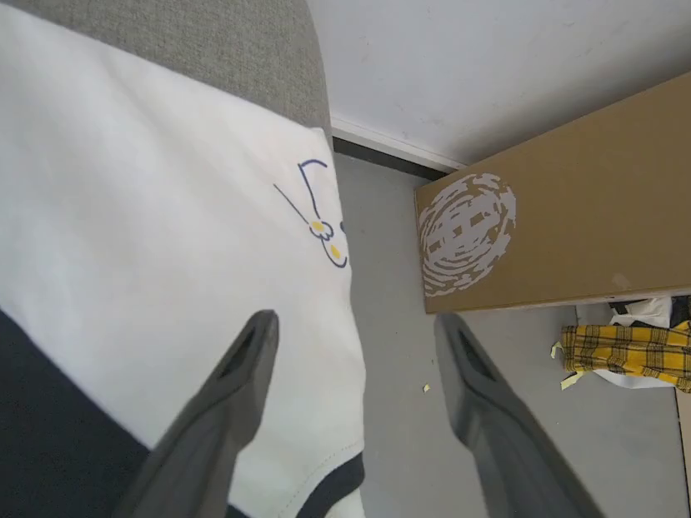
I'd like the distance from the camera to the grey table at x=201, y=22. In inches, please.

I'd estimate 8.4 in.

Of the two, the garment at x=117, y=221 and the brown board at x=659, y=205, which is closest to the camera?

The garment is closest.

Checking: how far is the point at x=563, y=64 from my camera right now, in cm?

Roughly 52.2 cm from the viewpoint.

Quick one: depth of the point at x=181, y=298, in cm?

Depth: 17.1 cm.

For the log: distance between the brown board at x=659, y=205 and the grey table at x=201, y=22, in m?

Approximately 0.532 m.

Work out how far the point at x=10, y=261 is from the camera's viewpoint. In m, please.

It's 0.137 m away.

